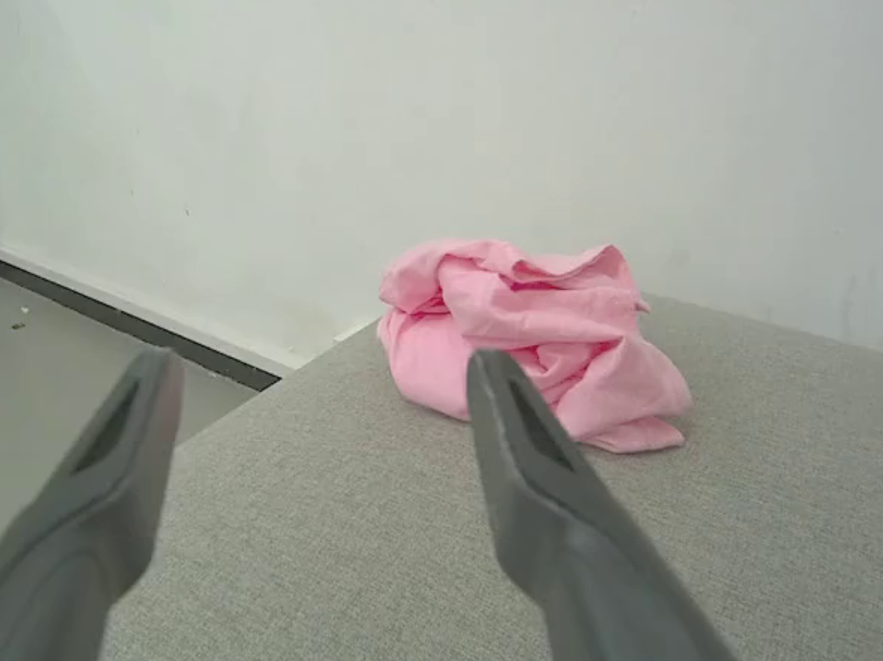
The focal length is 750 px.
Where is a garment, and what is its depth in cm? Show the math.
Pixel: (478, 295)
Edge pixels: (381, 337), (659, 350)
Span in the image = sqrt((659 - 381)^2 + (350 - 337)^2) = 278 px
Physical span: about 15.0 cm
Depth = focal length * physical span / span in the image = 750 * 15.0 / 278 = 40.5 cm
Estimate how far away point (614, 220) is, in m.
0.736
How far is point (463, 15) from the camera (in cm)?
76.0
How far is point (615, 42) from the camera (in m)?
0.678
